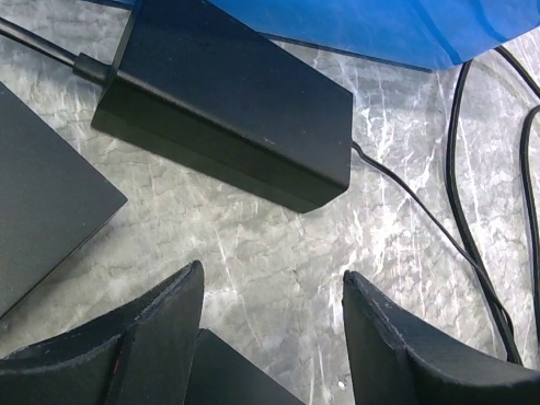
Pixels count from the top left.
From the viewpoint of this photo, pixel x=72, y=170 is 0.137 m away.
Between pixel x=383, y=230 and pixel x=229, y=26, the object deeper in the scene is pixel x=383, y=230.
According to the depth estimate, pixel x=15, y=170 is 0.128 m from the camera.
